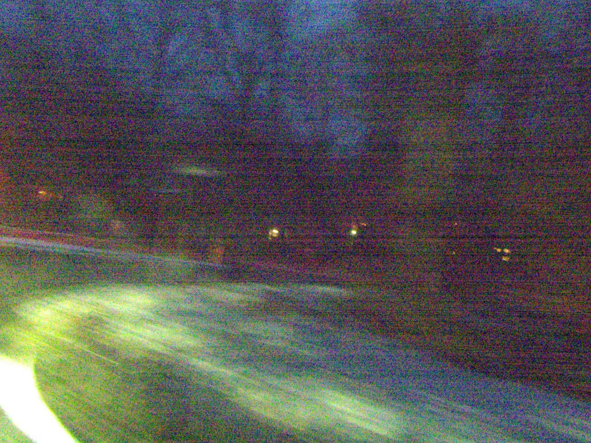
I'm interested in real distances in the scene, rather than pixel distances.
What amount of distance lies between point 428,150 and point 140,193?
89.0ft

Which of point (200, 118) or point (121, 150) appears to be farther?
point (121, 150)

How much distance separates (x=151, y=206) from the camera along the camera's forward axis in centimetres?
3096

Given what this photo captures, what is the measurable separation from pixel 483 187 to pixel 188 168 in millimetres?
4720

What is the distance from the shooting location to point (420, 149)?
634cm

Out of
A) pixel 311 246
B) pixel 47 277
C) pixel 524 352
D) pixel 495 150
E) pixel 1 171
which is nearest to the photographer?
pixel 495 150

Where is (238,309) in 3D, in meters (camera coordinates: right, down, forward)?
(-0.86, 1.31, 6.88)

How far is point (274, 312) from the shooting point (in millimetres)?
7347

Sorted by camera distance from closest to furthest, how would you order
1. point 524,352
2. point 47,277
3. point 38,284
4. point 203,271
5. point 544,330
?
1. point 524,352
2. point 544,330
3. point 38,284
4. point 47,277
5. point 203,271

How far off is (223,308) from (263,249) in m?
22.8

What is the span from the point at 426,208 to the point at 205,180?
362 cm

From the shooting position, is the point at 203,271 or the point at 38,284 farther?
the point at 203,271

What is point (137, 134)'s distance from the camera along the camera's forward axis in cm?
3290

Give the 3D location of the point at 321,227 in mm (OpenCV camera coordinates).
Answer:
(1934, 423, 30974)

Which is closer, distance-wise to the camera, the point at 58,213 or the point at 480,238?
the point at 480,238

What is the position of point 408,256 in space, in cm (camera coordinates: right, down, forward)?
(188, 56, 715)

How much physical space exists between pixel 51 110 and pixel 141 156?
5.66m

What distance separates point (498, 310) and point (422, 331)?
4.82 meters

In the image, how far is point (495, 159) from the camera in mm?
6467

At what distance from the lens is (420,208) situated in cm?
650

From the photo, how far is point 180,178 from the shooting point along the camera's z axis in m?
7.67

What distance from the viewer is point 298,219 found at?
96.0ft

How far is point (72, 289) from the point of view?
30.1ft
